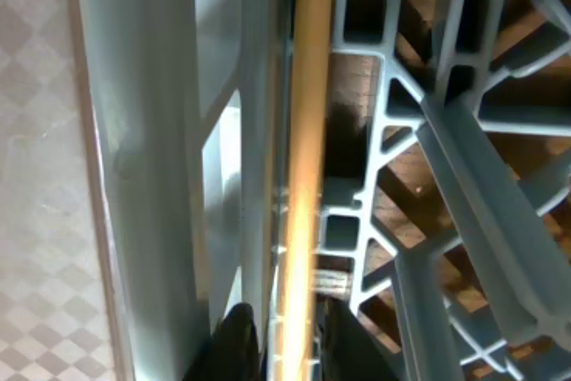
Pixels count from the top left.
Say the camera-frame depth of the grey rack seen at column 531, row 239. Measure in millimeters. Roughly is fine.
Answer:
82 mm
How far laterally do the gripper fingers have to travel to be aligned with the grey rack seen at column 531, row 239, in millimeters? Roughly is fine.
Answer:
right by 42 mm
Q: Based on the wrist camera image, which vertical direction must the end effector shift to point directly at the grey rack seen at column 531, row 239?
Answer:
up
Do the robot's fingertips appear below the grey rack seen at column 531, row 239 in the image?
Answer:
yes
